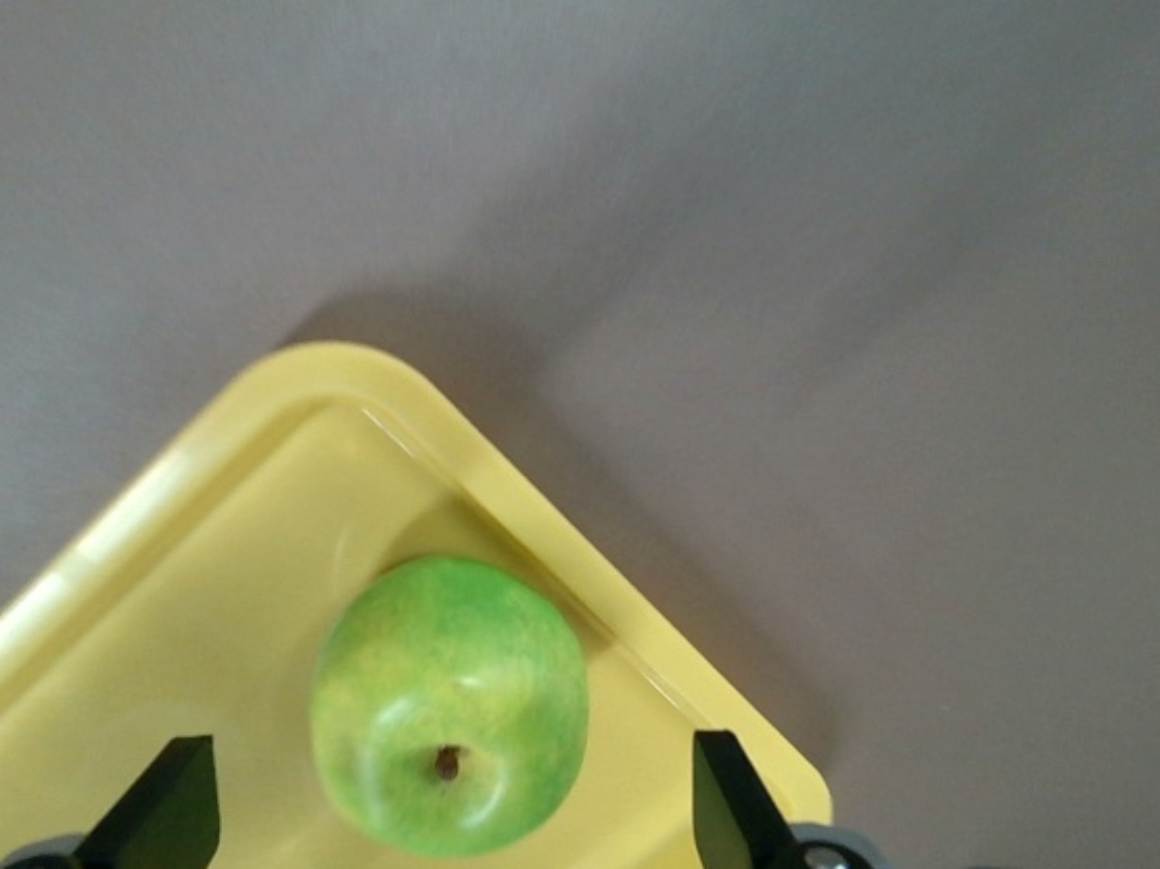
Input: What distance separates the apple from the camera? No need to be exact. Write numbers in words.
Output: Twenty centimetres
Input: How much is the width of the apple? No need to be exact. Write numbers in words.
Output: Eight centimetres
